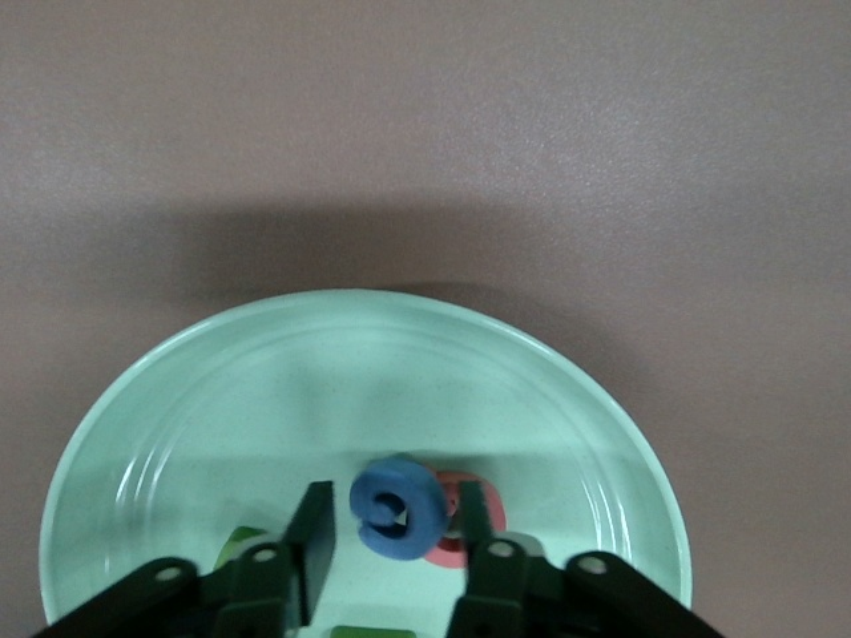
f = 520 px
> How wide is the blue letter at pixel (395, 508) from the gripper's point of view, in centimeters? Use a full sentence.
The blue letter at pixel (395, 508) has a width of 2.8 cm.
> From this vantage point, how far off is the green plate at pixel (200, 384), in centimeters? Use a full sentence.
From the viewpoint of this photo, the green plate at pixel (200, 384) is 15.9 cm away.
